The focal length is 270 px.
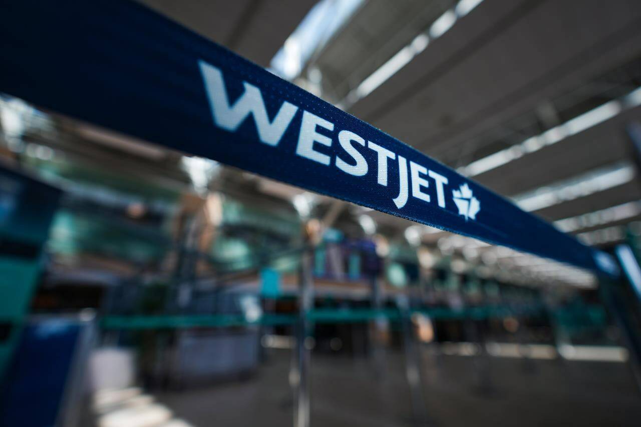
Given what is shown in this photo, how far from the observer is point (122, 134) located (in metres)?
0.69

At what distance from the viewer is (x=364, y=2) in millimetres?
4957

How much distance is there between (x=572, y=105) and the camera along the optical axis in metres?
7.99

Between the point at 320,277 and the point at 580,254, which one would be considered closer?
the point at 580,254

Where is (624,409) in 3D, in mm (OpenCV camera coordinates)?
(5301, 3421, 4746)

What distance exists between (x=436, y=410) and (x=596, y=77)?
8.66 m

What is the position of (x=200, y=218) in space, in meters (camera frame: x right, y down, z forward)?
(-4.79, 0.20, 10.88)

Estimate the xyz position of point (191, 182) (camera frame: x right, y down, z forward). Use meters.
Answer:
(-5.15, -1.22, 10.88)

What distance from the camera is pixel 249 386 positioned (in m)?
6.62

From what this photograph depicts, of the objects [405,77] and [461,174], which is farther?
[405,77]

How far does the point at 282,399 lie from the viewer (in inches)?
217

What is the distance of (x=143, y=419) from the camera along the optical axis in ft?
14.4

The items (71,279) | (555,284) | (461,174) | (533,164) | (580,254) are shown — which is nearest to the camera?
(461,174)

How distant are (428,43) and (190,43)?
600 cm

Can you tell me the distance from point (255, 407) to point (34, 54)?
5.87 meters

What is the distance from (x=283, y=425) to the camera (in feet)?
13.6

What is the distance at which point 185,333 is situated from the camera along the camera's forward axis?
268 inches

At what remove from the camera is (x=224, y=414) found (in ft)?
14.9

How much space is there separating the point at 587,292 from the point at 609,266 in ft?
115

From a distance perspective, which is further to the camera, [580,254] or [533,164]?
[533,164]

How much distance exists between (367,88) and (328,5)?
199cm

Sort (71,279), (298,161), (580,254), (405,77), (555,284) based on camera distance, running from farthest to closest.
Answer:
(555,284)
(71,279)
(405,77)
(580,254)
(298,161)

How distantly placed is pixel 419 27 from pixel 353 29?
1.46 metres
